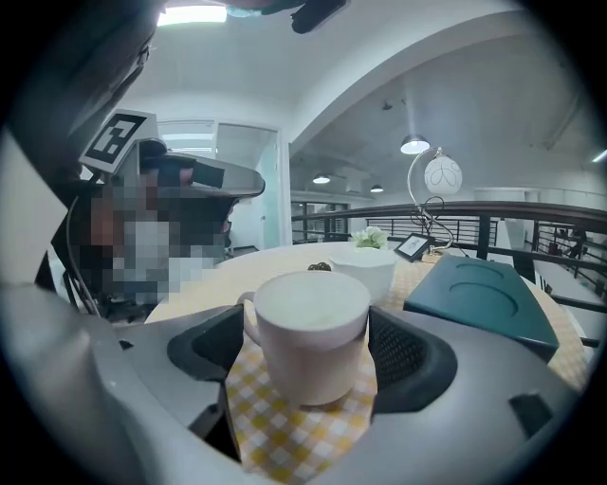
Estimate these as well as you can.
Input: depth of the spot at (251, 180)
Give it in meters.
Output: About 0.154 m.
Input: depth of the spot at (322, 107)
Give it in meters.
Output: About 1.421 m.
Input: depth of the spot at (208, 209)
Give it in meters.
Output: About 0.147 m.
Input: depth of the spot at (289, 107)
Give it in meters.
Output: About 1.812 m.
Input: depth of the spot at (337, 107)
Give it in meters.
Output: About 1.247 m.
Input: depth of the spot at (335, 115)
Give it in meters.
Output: About 1.378 m.
